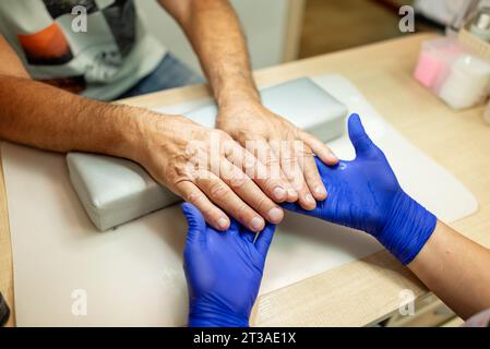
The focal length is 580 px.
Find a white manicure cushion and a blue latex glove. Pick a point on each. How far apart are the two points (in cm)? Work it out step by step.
White manicure cushion: at (143, 195), depth ≈ 56.5 cm
Blue latex glove: at (372, 199), depth ≈ 57.0 cm
Gap in the image plane ≈ 22.4 cm
Depth gap = 57.0 − 56.5 = 0.5 cm
Distance = √(gap in the image plane² + depth gap²) = √(22.4² + 0.5²) = 22.4 cm
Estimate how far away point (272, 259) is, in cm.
55.8
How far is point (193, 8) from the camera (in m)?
0.784
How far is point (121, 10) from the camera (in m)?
0.796
